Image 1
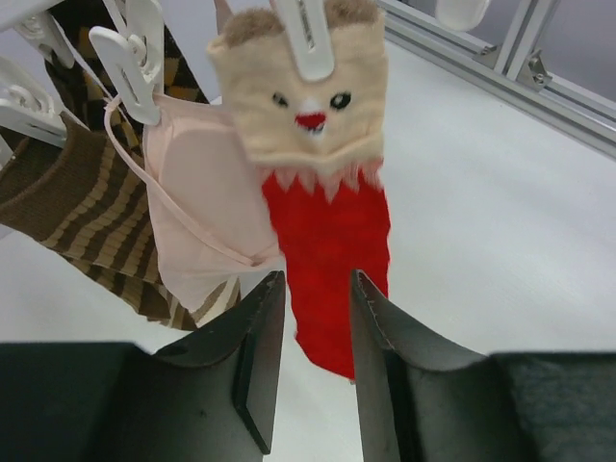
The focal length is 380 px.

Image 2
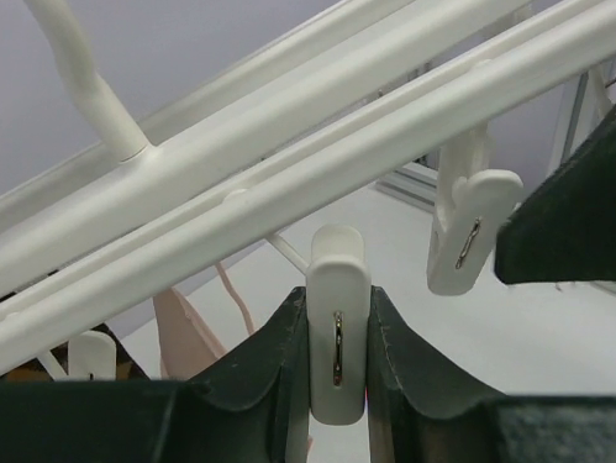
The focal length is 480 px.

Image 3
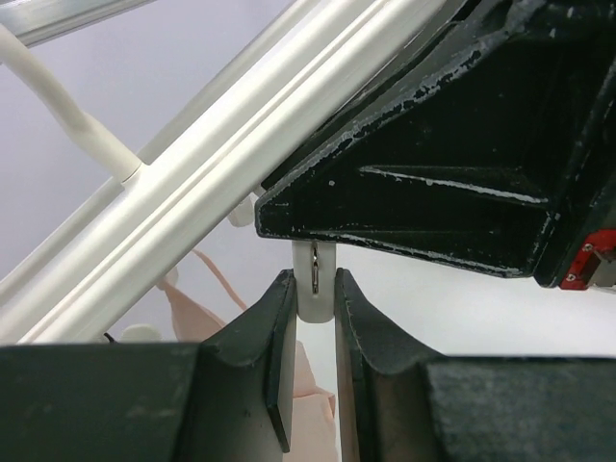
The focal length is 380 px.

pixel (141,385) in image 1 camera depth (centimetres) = 4
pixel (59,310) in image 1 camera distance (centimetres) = 49
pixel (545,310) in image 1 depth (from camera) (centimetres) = 44
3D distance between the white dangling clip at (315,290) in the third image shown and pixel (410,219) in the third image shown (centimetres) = 5
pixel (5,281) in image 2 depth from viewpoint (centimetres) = 17
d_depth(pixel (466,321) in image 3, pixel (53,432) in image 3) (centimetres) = 51
